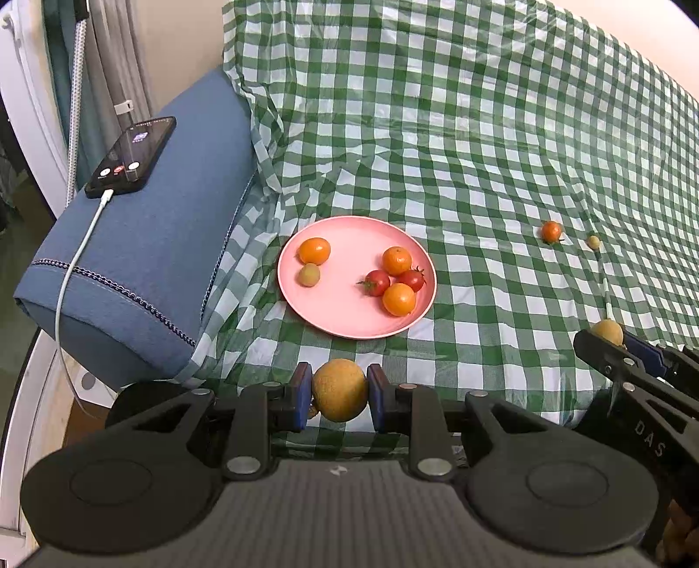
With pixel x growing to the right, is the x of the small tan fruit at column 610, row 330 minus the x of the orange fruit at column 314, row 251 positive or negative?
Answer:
positive
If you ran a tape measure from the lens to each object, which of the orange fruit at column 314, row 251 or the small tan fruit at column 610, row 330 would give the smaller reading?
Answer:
the small tan fruit
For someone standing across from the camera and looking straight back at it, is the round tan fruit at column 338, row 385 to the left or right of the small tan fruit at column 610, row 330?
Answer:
right
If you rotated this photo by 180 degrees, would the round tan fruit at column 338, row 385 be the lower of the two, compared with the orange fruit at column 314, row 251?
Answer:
no
